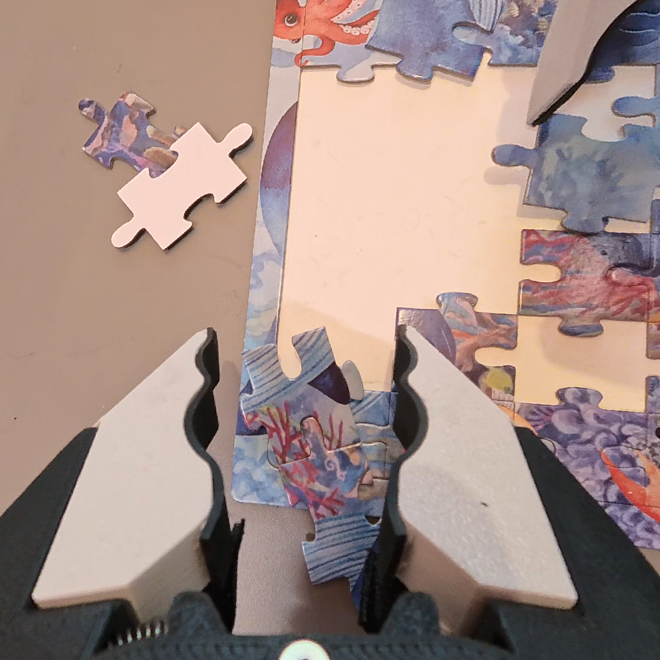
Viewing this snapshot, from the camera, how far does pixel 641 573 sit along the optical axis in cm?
6.2

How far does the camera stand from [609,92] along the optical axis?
186 millimetres

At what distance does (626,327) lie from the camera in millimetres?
168

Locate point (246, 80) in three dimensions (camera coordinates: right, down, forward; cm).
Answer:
(-3.8, -10.7, 19.8)

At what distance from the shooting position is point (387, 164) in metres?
0.187

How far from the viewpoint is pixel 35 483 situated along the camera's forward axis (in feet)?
0.236

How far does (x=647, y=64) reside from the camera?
18.8cm

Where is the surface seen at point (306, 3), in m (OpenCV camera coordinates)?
(-0.012, -0.138, 0.201)

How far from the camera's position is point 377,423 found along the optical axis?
0.166m

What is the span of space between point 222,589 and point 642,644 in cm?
14.5

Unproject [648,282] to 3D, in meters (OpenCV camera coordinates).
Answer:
(0.119, -0.016, 0.171)

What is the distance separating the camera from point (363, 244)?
180mm

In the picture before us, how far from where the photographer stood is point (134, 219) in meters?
0.184
